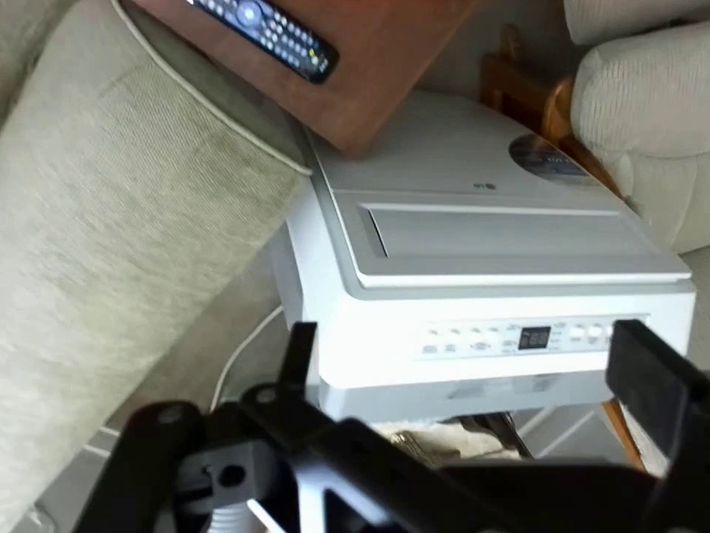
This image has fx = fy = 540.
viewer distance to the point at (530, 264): 628 millimeters.
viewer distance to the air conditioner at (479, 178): 825 millimeters.
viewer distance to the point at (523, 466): 96 millimeters.
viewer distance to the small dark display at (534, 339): 610 millimeters.
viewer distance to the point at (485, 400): 679 millimeters.
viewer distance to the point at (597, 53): 963 millimeters.
